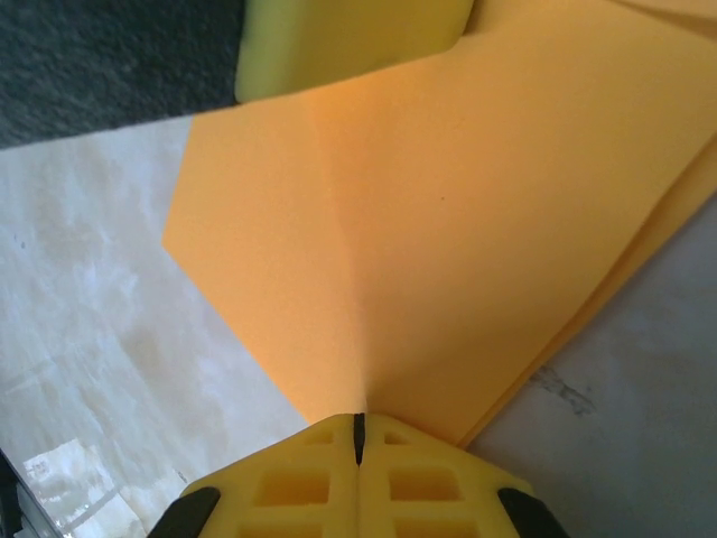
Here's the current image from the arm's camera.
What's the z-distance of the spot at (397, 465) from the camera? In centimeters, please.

The z-distance from the camera to the spot at (397, 465) is 7.1 cm.

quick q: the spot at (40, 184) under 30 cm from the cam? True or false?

True

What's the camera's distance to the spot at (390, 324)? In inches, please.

The estimated depth of the spot at (390, 324) from the camera is 3.4 in.

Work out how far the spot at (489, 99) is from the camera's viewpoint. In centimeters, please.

The z-distance from the camera to the spot at (489, 99) is 6.6 cm.

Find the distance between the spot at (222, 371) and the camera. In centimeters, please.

The distance between the lens and the spot at (222, 371) is 12.5 cm.

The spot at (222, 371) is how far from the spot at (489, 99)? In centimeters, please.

The spot at (222, 371) lies at a distance from the spot at (489, 99) of about 9.9 cm.

